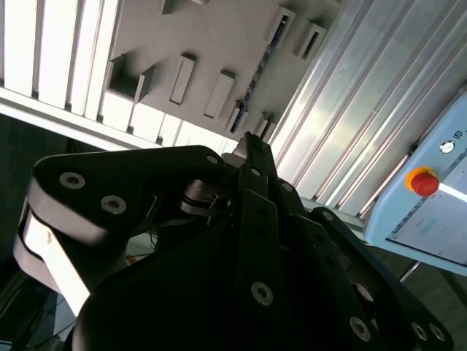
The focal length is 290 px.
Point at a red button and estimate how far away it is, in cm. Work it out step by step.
Location: (425, 184)
Endpoints: (415, 175), (433, 193)
Span in pixels = √((433 - 415)² + (193 - 175)²) = 25 px
Physical span ≈ 3.0 cm
Depth = focal length × physical span / span in pixels = 290 × 3.0 / 25 = 34.8 cm
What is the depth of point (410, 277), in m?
1.69
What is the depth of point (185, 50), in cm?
32.0
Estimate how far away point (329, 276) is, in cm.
8.0
